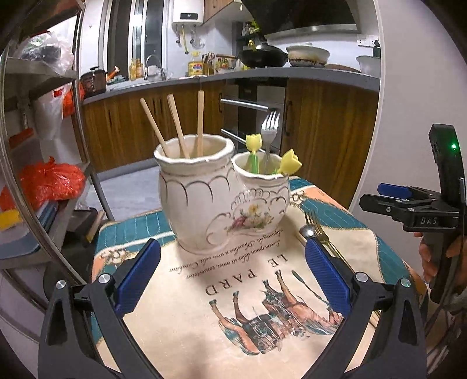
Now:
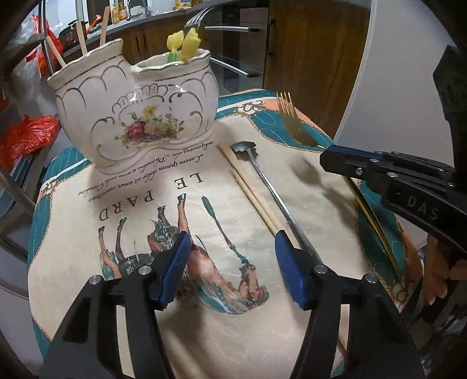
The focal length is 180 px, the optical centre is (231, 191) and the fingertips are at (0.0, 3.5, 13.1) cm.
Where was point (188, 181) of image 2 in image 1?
[277, 260]
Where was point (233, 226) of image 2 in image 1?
[316, 286]
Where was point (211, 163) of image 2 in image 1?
[288, 246]
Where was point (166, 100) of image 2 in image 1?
[268, 202]
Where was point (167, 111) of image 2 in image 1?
[266, 210]
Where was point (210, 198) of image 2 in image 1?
[296, 271]
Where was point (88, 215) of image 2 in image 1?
[192, 290]
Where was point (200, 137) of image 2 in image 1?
[273, 225]
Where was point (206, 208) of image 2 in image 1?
[296, 277]
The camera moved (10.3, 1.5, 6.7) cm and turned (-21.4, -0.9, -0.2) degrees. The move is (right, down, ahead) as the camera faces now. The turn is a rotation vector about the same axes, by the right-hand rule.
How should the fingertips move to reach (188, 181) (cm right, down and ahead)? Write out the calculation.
In image 1: (277, 260)
Lens distortion: small
Corrected for the turn = (277, 260) rotated by (21.4, 0.9, 0.2) degrees = (277, 190)
Parallax in x = 277 - 188 = 89 px
Pixels from centre = 277 - 231 = 46 px
Depth = (focal length * move right - pixels from centre * move ahead) / parallax = (180 * 10.3 - 46 * 6.7) / 89 = (1854 - 308.2) / 89 = 1545.8 / 89 = 17.4 cm
Right of the camera ≈ -4.3 cm
Down from the camera ≈ -1.0 cm
From the fingertips = (right, down, depth) - fingertips = (-4.3, -1.0, 17.4) - (0.0, 3.5, 13.1) = (-4.3, -4.5, 4.3) cm
Between the fingers? no
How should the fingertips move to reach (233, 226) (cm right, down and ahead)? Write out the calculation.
In image 1: (316, 286)
Lens distortion: too large to triangulate
Estimated depth ≈ 13.7 cm
Right of the camera = (x - centre x) * depth / focal length = (233 - 231) * 13.7 / 180 = 0.2 cm
Down from the camera = (y - centre y) * depth / focal length = (226 - 191) * 13.7 / 180 = 2.7 cm
From the fingertips = (right, down, depth) - fingertips = (0.2, 2.7, 13.7) - (0.0, 3.5, 13.1) = (0.2, -0.8, 0.6) cm
Between the fingers? maybe
